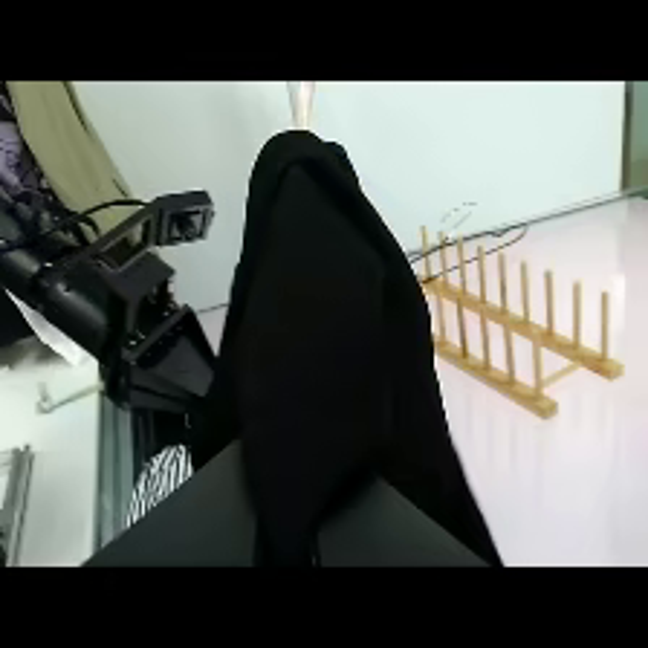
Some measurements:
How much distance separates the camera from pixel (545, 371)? 82 cm.
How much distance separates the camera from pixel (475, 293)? 101 cm.
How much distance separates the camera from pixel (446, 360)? 88 cm.
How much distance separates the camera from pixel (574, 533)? 60 cm.
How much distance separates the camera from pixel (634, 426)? 71 cm.
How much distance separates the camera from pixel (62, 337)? 102 cm.
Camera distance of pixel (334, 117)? 109 cm.
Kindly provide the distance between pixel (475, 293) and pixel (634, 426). 36 cm.
